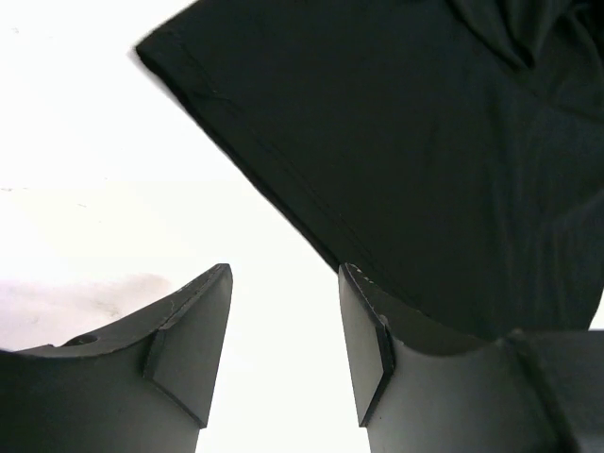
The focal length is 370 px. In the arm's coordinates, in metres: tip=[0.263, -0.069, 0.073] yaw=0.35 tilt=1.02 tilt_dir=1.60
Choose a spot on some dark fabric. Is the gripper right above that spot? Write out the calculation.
Dark fabric: pixel (425, 134)
Where the gripper would land: (234, 267)
Error right in the image: about 0.141 m
Error up in the image: about 0.094 m
Image right, in the arm's axes = (cos(yaw), sin(yaw)) = (cos(0.35), sin(0.35)) = (0.939, 0.343)
Image up, in the arm's axes = (-sin(yaw), cos(yaw)) = (-0.343, 0.939)
Move = error right * image right + error up * image up = 0.141 * (0.939, 0.343) + 0.094 * (-0.343, 0.939) = (0.100, 0.137) m
Goal = tip + move = (0.263, -0.069) + (0.100, 0.137) = (0.363, 0.068) m
Length of the move = sqrt(0.100^2 + 0.137^2) = 0.170 m
Lined up (within 0.02 m)? 0.170 >= 0.02, so no
